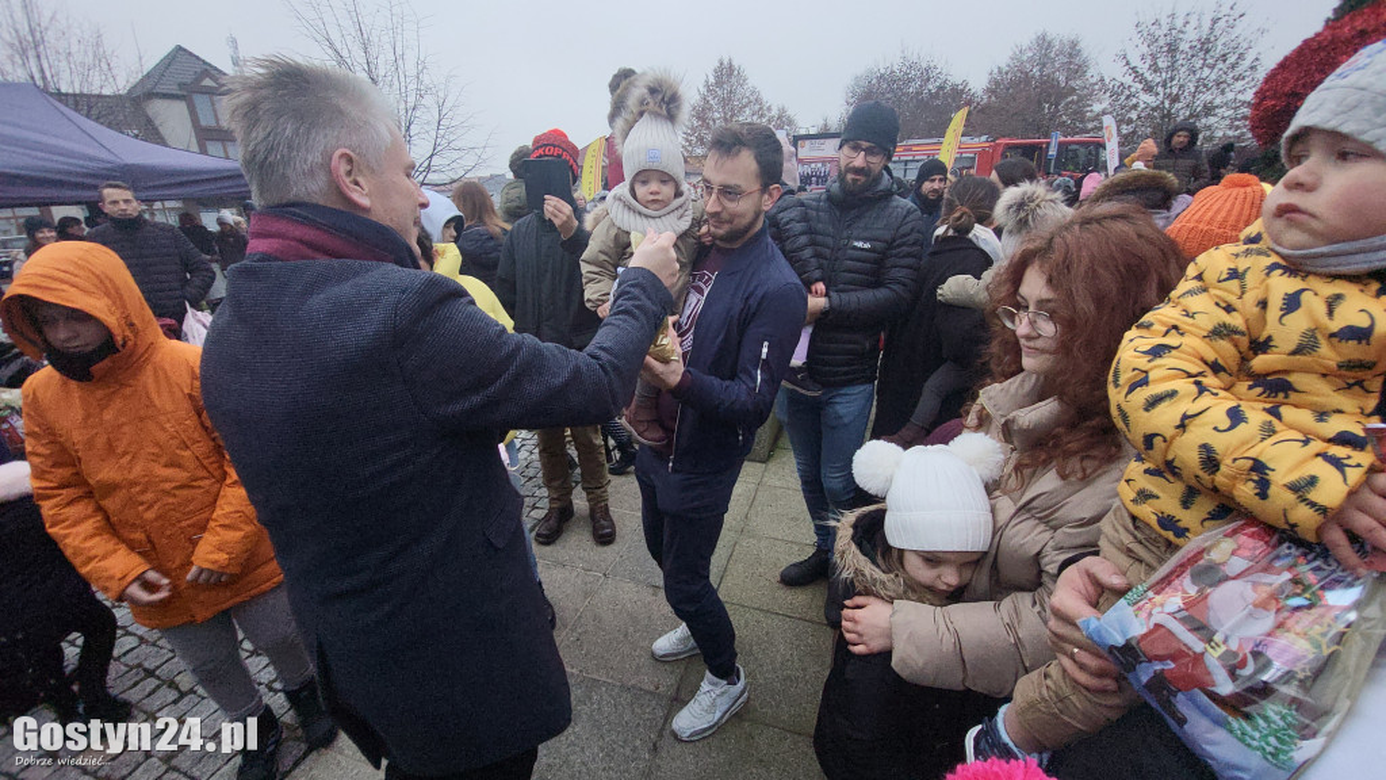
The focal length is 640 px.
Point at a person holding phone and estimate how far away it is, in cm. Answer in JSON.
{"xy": [558, 321], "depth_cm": 269.0}
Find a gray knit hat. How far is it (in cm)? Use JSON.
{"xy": [651, 125], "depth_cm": 186.7}
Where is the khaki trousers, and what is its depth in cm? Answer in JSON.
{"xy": [585, 463], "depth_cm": 280.0}
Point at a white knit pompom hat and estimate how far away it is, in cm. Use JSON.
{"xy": [933, 492], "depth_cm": 129.4}
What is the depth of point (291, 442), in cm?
108.6
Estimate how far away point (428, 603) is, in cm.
119.6
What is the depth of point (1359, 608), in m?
0.903
